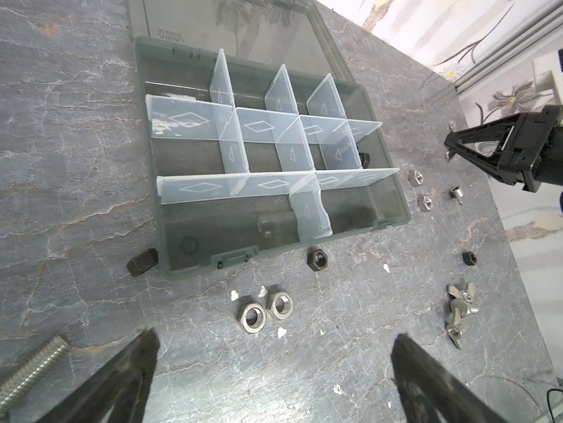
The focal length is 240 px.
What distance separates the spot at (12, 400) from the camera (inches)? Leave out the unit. 5.2
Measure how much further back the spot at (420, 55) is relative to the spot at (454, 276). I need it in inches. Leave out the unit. 9.3
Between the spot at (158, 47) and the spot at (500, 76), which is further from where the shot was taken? spot at (500, 76)
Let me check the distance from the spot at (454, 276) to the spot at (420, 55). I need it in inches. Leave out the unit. 21.8
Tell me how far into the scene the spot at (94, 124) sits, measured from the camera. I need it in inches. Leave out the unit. 8.1
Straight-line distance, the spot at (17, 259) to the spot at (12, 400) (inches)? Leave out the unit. 3.2
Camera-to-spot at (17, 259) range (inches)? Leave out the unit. 6.3
